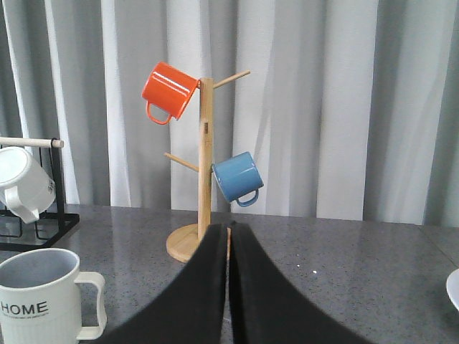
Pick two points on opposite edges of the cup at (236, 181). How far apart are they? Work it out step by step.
Real size ≈ 6.8 cm
Endpoints: (220, 189), (258, 173)
Apparent size = √((258 − 220)² + (189 − 173)²) = 41 px
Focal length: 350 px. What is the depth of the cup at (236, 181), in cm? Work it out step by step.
Depth = focal length × real size ÷ apparent size = 350 × 6.8 ÷ 41 = 58.0 cm
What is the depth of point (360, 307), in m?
0.472
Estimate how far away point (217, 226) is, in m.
0.111
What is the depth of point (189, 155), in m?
0.735
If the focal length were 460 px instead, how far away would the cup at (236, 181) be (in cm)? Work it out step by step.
Depth = focal length × real size ÷ apparent size = 460 × 6.8 ÷ 41 = 76.3 cm
